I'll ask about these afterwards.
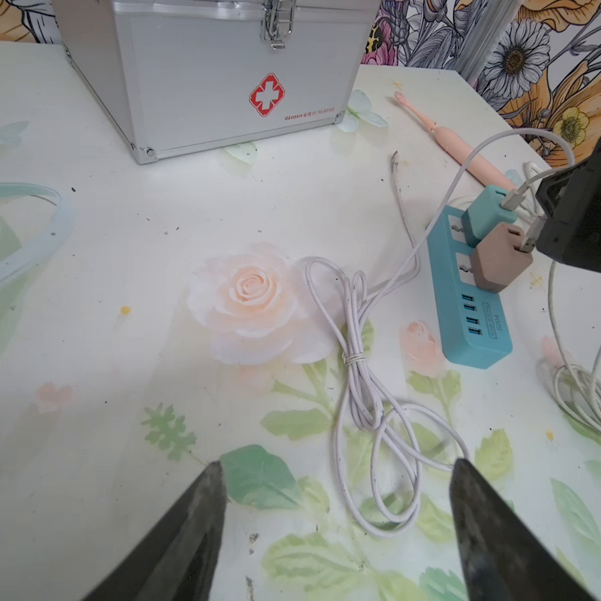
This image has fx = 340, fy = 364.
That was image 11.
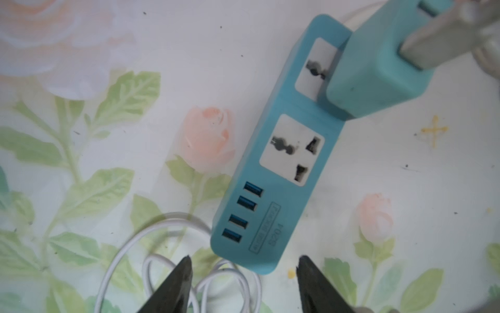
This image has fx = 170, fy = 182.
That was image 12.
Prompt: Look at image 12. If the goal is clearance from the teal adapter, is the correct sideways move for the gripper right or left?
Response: left

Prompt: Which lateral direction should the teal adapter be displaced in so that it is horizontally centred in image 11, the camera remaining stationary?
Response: left

